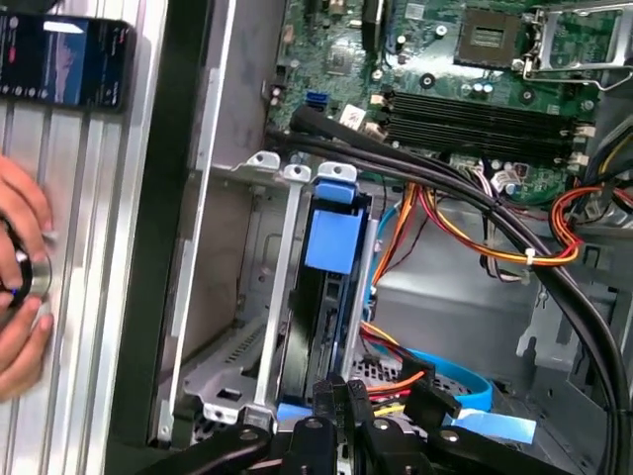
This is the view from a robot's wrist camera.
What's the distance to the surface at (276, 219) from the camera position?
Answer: 338 mm
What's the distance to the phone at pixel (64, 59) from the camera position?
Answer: 344 mm
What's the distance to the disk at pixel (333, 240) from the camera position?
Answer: 177 mm
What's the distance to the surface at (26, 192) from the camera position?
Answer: 342 mm
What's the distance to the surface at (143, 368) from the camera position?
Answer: 175 mm
